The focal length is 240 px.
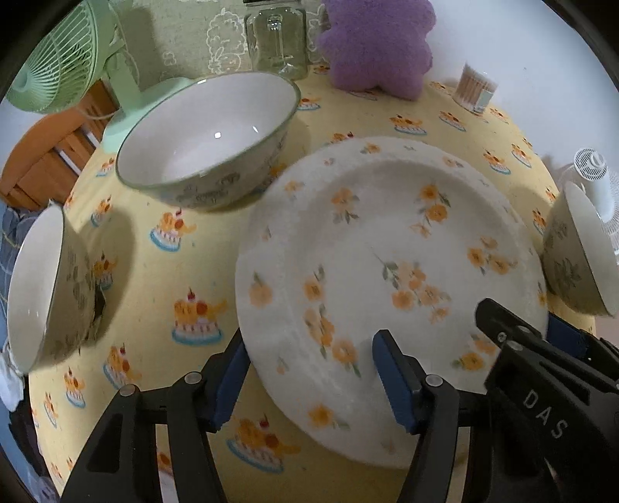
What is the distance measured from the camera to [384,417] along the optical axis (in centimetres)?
8.6

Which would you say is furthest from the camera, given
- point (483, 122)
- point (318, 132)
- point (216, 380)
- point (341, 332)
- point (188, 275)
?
point (483, 122)

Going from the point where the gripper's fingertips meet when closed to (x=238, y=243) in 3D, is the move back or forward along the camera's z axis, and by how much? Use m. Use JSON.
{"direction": "forward", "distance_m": 0.022}

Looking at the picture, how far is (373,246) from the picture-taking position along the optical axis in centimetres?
14.2

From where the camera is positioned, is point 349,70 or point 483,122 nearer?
point 349,70

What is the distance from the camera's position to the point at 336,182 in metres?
0.133

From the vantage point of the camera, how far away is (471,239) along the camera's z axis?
140 millimetres

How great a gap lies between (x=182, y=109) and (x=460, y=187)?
0.217m

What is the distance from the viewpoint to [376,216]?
0.147 metres

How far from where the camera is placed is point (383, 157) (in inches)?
5.50

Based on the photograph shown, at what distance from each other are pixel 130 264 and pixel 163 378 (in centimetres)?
9.3

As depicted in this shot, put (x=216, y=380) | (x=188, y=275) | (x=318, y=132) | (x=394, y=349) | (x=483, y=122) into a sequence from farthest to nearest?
1. (x=483, y=122)
2. (x=318, y=132)
3. (x=188, y=275)
4. (x=394, y=349)
5. (x=216, y=380)

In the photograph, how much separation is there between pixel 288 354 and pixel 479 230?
15.0 cm

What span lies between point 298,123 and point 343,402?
0.226 meters

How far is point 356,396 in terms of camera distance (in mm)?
96

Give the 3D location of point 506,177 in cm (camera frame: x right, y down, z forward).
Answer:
(21.5, -10.3, 18.1)

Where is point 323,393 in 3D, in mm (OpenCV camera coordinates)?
(5, 52, 91)

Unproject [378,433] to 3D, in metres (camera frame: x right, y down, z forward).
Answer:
(0.029, 0.070, 0.083)

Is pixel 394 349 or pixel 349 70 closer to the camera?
pixel 394 349

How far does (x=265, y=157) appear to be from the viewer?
4.39 inches

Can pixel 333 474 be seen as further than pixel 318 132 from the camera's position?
No

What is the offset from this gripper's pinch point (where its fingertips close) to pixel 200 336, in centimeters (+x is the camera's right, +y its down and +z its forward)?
(-6.8, 0.6, 0.1)

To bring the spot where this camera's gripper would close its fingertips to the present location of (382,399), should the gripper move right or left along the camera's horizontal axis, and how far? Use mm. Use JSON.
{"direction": "right", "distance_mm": 35}

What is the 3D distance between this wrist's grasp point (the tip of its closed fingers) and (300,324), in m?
0.028

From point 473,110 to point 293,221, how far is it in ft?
1.088

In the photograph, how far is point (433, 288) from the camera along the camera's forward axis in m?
0.134

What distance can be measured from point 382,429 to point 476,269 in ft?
0.394
